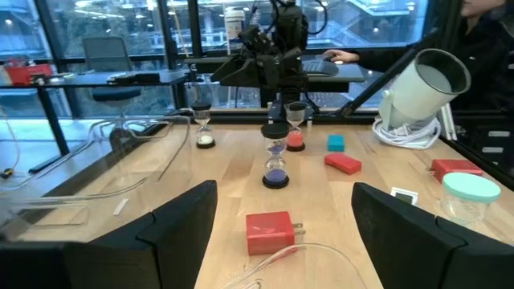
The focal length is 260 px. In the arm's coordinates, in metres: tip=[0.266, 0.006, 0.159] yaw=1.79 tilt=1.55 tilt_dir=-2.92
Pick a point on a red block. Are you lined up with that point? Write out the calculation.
Red block: at (269, 233)
Where the gripper would land if it went straight down: below the picture
Offset right in the picture ≈ 0.000 m
Offset up in the picture ≈ 0.148 m
Picture right, in the arm's axes = (cos(yaw), sin(yaw)) = (cos(1.79), sin(1.79)) = (-0.217, 0.976)
Picture up, in the arm's axes = (-sin(yaw), cos(yaw)) = (-0.976, -0.217)
Move = offset right * picture right + offset up * picture up = 0.000 * (-0.217, 0.976) + 0.148 * (-0.976, -0.217) = (-0.144, -0.032) m
Target = tip + move = (0.266, 0.006) + (-0.144, -0.032) = (0.122, -0.026) m
Length of the move = sqrt((-0.144)^2 + (-0.032)^2) = 0.148 m
Lined up (within 0.02 m)? 0.148 >= 0.02, so no
